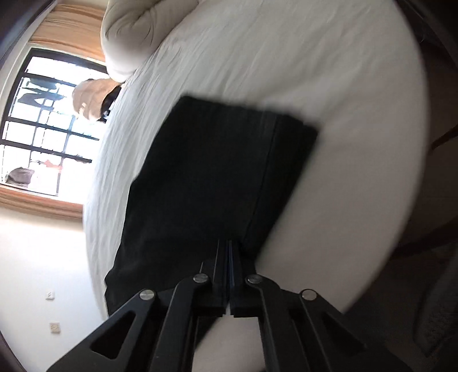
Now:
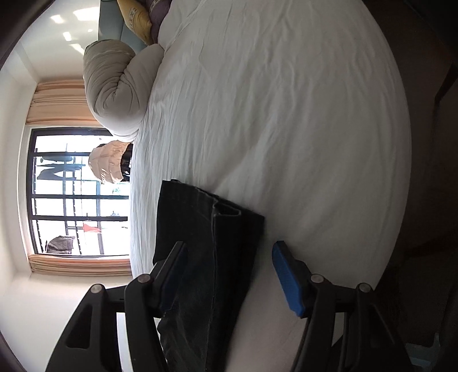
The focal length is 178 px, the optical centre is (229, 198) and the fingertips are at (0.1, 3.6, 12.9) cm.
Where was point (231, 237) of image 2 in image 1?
[292, 139]
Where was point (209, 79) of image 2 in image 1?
[268, 25]
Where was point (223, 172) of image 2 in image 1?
[272, 92]
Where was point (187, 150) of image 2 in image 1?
[221, 73]
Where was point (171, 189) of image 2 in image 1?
[191, 104]
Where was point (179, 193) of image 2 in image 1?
[202, 107]
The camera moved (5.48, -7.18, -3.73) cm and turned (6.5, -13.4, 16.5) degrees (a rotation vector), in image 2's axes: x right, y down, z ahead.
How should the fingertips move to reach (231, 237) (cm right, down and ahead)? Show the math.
In image 1: (292, 139)
Lens distortion: small
Corrected for the turn = (292, 139) rotated by (-6.5, 13.4, -16.5) degrees = (321, 133)
Parallax in y = 133 - 237 = -104 px
Pixels from centre = 133 - 198 = -65 px
Depth = (focal length * move down - pixels from centre * move ahead) / parallax = (178 * (-7.18) - (-65) * (-3.73)) / (-104) = (-1278.04 - 242.45) / (-104) = -1520.49 / (-104) = 14.6 cm
Right of the camera = (x - centre x) * depth / focal length = (231 - 229) * 14.6 / 178 = 0.2 cm
Down from the camera = (y - centre y) * depth / focal length = (237 - 198) * 14.6 / 178 = 3.2 cm
From the fingertips = (right, down, depth) - fingertips = (0.2, 3.2, 14.6) - (0.1, 3.6, 12.9) = (0.1, -0.4, 1.7) cm
Would closing now pinch that exact spot? no
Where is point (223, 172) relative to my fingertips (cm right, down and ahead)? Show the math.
In image 1: (272, 92)
Lens distortion: too large to triangulate
Estimated depth ~ 18.1 cm
Right of the camera = (x - centre x) * depth / focal length = (223 - 229) * 18.1 / 178 = -0.6 cm
Down from the camera = (y - centre y) * depth / focal length = (172 - 198) * 18.1 / 178 = -2.6 cm
From the fingertips = (right, down, depth) - fingertips = (-0.6, -2.6, 18.1) - (0.1, 3.6, 12.9) = (-0.7, -6.2, 5.2) cm
Would closing now pinch that exact spot? no
